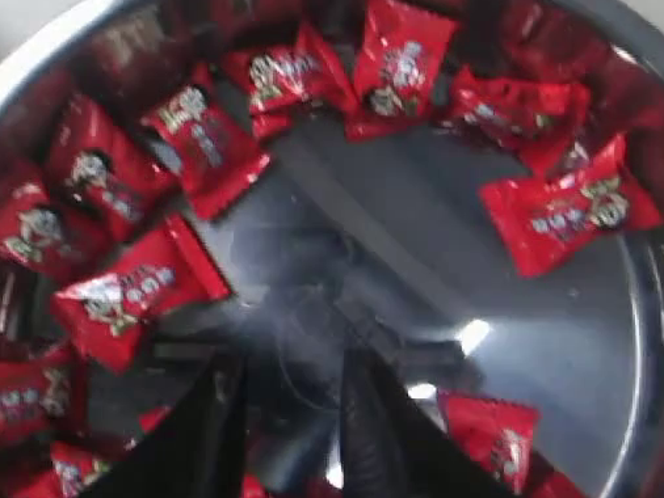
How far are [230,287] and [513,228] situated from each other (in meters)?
0.085

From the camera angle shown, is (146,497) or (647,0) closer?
(146,497)

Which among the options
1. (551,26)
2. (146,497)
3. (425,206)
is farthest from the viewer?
(425,206)

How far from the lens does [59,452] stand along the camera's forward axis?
6.93 inches

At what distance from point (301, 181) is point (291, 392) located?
0.063m

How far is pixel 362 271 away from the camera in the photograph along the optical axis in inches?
7.65

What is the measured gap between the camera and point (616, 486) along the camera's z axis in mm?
200

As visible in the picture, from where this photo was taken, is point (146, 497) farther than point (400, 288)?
No

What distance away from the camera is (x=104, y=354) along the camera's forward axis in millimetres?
181

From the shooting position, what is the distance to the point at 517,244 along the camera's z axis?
0.623 ft

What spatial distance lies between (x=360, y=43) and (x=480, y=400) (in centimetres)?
10.7

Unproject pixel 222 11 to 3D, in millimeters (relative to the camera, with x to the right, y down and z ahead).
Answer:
(-29, -64, 170)

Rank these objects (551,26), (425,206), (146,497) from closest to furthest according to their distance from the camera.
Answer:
(146,497) < (551,26) < (425,206)

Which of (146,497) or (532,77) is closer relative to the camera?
(146,497)

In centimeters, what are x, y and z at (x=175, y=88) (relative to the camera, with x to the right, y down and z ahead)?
(-4.5, -4.6, 18.2)

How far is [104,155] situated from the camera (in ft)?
0.559

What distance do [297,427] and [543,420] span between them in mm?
74

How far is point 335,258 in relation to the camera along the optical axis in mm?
194

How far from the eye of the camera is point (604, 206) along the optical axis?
180mm

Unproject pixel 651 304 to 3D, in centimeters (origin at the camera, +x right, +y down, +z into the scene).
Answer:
(9.4, 1.6, 19.7)

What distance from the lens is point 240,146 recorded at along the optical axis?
0.602ft

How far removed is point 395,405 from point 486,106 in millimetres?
105

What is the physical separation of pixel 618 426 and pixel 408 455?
0.464 ft
